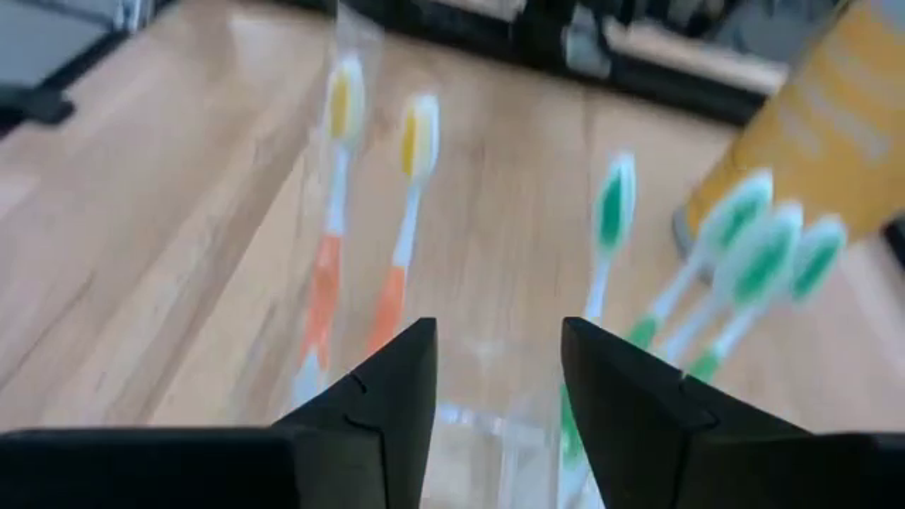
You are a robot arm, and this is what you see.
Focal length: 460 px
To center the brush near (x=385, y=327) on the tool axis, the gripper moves 5.1 centimeters to the left and 8.1 centimeters down.
